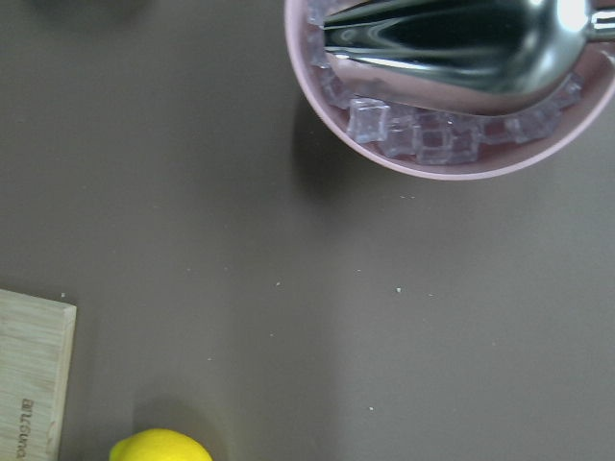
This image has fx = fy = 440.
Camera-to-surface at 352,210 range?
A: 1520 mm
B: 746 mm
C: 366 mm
C

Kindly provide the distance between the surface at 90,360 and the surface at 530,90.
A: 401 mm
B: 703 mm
A

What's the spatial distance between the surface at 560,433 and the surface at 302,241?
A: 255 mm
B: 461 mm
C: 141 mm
A

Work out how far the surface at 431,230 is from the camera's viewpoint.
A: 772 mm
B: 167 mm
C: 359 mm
C

